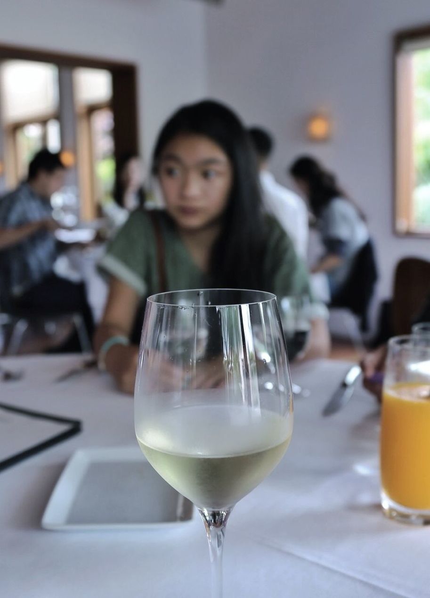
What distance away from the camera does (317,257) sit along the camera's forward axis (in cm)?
419

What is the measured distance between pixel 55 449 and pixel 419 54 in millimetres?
4176

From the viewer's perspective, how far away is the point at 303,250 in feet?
11.0

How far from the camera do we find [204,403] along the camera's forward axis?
386 millimetres

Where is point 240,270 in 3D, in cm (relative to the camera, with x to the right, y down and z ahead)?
(7, -7, 150)

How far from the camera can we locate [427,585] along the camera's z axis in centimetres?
46

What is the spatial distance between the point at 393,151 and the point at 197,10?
8.11 feet

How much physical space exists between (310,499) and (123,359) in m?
0.50

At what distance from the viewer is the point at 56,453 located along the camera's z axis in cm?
72

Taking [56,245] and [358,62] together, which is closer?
[56,245]

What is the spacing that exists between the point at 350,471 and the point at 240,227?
0.96 metres

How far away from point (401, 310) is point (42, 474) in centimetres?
124

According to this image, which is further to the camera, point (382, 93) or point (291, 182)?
point (291, 182)

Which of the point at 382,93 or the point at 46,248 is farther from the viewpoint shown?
the point at 382,93

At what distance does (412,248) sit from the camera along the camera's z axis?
424cm

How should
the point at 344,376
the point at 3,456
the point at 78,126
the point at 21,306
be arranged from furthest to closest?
1. the point at 78,126
2. the point at 21,306
3. the point at 344,376
4. the point at 3,456

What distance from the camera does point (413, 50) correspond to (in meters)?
4.06

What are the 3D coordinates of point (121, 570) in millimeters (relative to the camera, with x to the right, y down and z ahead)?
(-75, 220, 481)

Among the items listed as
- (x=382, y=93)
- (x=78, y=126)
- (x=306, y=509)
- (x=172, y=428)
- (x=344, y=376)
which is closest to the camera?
(x=172, y=428)

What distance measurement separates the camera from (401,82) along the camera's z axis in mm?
4141

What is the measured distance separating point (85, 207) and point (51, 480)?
8807 millimetres

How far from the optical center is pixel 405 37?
404 cm

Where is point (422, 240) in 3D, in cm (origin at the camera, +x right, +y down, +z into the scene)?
(146, -41, 418)
